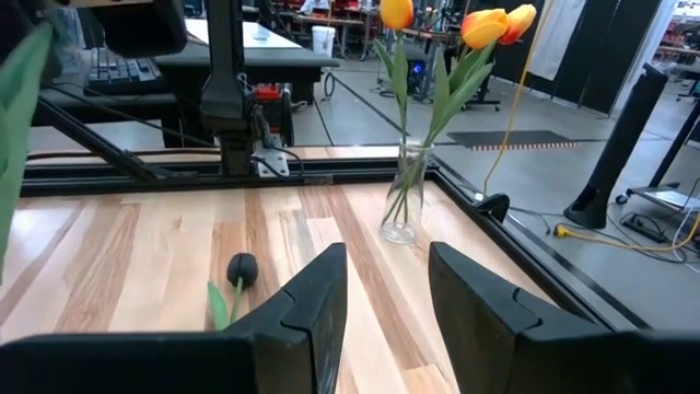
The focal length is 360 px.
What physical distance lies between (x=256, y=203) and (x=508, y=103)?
5.29 meters

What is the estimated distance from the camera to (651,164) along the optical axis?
3.25 metres

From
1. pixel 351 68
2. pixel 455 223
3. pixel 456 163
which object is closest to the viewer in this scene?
pixel 455 223

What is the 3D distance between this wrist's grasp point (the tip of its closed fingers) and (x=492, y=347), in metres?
0.05

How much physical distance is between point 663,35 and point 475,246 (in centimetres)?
578.2

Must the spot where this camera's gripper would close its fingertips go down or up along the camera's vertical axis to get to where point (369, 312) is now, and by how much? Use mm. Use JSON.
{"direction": "down", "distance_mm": 107}

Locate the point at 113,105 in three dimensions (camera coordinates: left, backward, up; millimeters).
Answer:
(509, -737, 196)

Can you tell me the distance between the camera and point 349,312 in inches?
15.20

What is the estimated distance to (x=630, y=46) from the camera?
178.15 inches

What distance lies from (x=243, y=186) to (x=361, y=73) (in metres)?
5.64

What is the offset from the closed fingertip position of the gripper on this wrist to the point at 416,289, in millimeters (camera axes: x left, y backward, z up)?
(-63, -318, -91)

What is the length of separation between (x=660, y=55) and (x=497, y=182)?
12.767ft

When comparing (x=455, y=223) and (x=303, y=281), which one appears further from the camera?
(x=455, y=223)

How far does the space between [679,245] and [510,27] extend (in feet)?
8.63

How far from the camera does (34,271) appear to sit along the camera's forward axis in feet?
1.28

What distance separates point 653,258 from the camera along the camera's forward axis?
82.43 inches

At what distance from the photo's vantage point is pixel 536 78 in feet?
18.59

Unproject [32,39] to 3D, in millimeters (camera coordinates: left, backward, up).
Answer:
(135, -146, 66)

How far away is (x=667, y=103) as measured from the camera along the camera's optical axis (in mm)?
5353

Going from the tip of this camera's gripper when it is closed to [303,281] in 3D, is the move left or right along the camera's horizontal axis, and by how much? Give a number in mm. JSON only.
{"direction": "left", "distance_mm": 22}

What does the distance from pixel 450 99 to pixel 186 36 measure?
286 mm

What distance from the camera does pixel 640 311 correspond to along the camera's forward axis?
1.70 meters

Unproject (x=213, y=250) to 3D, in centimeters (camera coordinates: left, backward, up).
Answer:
(18.1, -45.3, -6.6)

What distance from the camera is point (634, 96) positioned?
6.720 ft

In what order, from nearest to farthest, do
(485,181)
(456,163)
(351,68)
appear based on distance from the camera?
(485,181)
(456,163)
(351,68)

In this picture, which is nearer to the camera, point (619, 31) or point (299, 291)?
point (299, 291)

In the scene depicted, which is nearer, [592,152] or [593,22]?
[592,152]
